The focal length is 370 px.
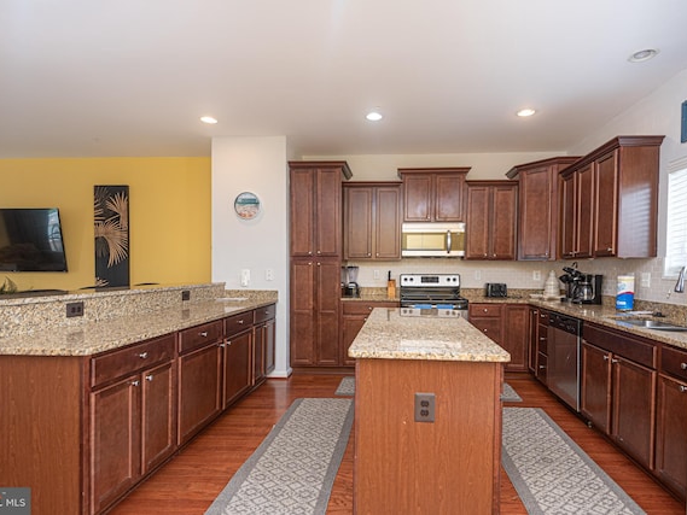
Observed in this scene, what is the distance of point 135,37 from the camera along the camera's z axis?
2.30m

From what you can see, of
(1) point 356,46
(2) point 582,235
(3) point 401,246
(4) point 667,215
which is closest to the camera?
(1) point 356,46

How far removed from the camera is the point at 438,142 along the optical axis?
447 centimetres

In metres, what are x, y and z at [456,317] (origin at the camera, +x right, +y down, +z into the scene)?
(0.81, 0.43, 2.65)

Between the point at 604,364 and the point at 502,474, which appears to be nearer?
the point at 502,474

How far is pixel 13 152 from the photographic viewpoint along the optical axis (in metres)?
4.89

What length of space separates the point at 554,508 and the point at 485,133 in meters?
3.48

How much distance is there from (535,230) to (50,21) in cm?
475

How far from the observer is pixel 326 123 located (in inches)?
151

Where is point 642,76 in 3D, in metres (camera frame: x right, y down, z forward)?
(2.29, -1.39, 2.87)

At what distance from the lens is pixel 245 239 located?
4.26 meters

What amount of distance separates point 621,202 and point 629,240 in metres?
0.33

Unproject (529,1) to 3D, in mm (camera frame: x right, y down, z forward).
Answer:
(1012, -1397, 2029)

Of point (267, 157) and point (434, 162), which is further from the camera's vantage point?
point (434, 162)

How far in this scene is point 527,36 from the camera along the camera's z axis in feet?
7.66

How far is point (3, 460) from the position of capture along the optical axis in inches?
65.5

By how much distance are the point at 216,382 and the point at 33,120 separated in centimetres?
338

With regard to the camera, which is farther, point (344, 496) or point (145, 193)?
point (145, 193)

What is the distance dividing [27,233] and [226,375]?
424cm

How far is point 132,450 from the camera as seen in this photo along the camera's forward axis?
6.31ft

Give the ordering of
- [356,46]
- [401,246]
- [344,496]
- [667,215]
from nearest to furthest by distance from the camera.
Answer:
[344,496]
[356,46]
[667,215]
[401,246]

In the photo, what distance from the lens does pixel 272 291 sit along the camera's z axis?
4.24 meters

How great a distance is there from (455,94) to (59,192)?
5.46 meters
